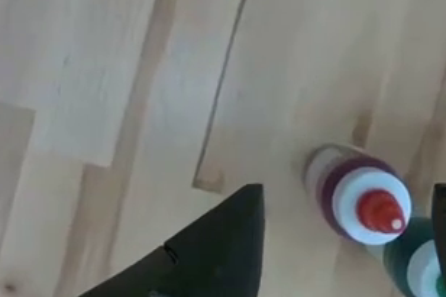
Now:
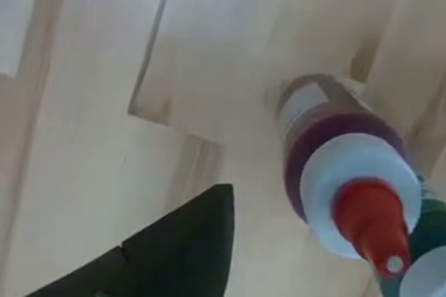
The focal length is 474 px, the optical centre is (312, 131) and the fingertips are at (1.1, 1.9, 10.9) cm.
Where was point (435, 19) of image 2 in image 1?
[409, 97]
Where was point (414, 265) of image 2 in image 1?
[414, 255]
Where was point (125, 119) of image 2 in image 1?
[190, 191]
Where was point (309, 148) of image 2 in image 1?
[333, 184]
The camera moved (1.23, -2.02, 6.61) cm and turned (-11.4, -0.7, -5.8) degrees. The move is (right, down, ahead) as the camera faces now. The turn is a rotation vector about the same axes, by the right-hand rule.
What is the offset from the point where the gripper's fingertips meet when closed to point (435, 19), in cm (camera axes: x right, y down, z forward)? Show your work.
In image 1: (409, 97)
Lens distortion: small
With the camera's turn undone = (409, 97) rotated by (11.4, 0.7, 5.8) degrees = (426, 10)
Disparity in x = 426 − 435 = -9 px, too small to triangulate
Estimated depth ≈ 19.4 cm
Right of the camera = (x − centre x) × depth ÷ focal length = (435 − 312) × 19.4 ÷ 474 = 5.0 cm
Down from the camera = (y − centre y) × depth ÷ focal length = (19 − 131) × 19.4 ÷ 474 = -4.6 cm
Offset = (right, down, depth) − fingertips = (5.0, -4.6, 19.4) − (1.1, 1.9, 10.9) = (3.9, -6.5, 8.5) cm
Would the fingertips close on that exact spot? no
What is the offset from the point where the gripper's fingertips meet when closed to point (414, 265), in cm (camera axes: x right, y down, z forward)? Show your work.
In image 1: (414, 255)
Lens distortion: small
With the camera's turn undone = (414, 255) rotated by (11.4, 0.7, 5.8) degrees = (409, 168)
Disparity in y = 168 − 265 = -97 px
Pixels from centre = 168 − 131 = 37 px
Depth = (focal length × move down − pixels from centre × move ahead) ÷ disparity = (474 × (-2.02) − 37 × 6.61) ÷ (-97) = (-957.48 − 244.57) ÷ (-97) = -1202.05 ÷ (-97) = 12.4 cm
Right of the camera = (x − centre x) × depth ÷ focal length = (414 − 312) × 12.4 ÷ 474 = 2.7 cm
Down from the camera = (y − centre y) × depth ÷ focal length = (265 − 131) × 12.4 ÷ 474 = 3.5 cm
Offset = (right, down, depth) − fingertips = (2.7, 3.5, 12.4) − (1.1, 1.9, 10.9) = (1.6, 1.6, 1.5) cm
Would the fingertips close on that exact spot? no
